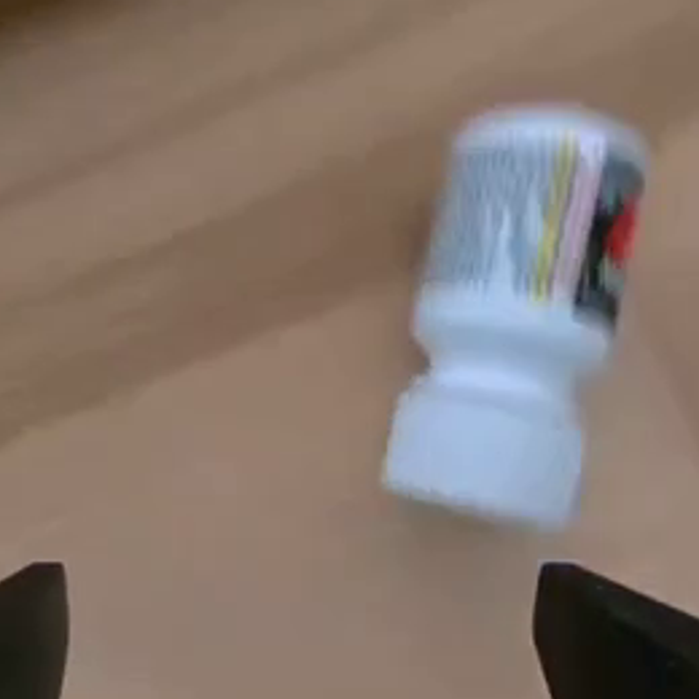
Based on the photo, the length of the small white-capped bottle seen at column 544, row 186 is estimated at 0.073m.
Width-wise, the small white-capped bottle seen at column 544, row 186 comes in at 0.034m.
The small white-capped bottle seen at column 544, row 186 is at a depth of 0.151m.
